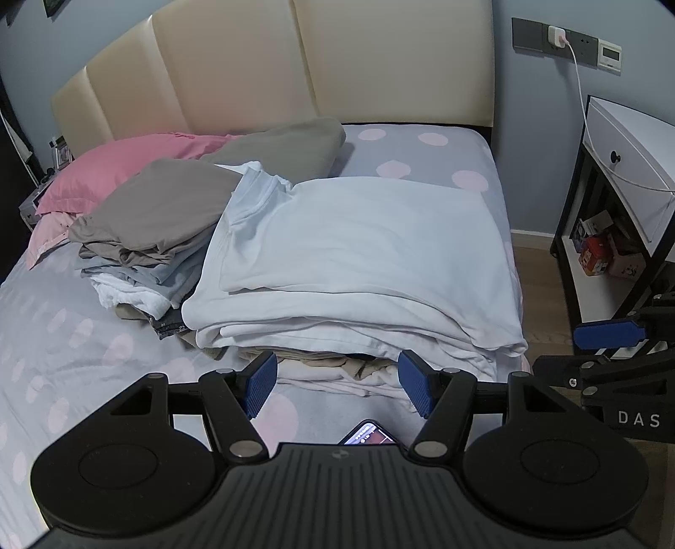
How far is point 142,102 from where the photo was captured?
82.7 centimetres

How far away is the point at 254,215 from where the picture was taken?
36.7cm

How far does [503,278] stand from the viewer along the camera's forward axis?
0.999ft

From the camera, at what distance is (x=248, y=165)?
0.465 meters

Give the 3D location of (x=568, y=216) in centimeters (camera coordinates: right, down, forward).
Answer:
(80.5, -21.4, 85.9)

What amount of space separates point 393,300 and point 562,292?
95.6 cm

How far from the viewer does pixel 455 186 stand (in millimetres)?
547

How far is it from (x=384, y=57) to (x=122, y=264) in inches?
28.81

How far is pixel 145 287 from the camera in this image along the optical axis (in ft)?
1.041

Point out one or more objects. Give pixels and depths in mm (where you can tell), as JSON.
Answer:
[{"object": "cream headboard", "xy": [295, 68], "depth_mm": 704}, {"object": "dotted bedsheet", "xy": [63, 338]}, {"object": "grey-brown garment", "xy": [165, 207], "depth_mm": 357}, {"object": "nightstand", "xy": [625, 203]}, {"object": "pink pillow", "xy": [122, 169], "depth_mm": 614}, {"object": "white garment", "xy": [363, 237], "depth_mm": 314}]

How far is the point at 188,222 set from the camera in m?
0.335

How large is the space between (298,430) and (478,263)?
0.827 ft

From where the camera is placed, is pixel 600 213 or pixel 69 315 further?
pixel 600 213

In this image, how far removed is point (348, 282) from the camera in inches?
10.38

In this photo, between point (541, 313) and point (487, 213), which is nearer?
point (487, 213)

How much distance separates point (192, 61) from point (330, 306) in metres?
0.927

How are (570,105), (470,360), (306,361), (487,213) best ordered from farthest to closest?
(570,105) > (487,213) > (306,361) > (470,360)

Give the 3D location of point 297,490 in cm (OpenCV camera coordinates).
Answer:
(-0.8, 4.2, 5.1)
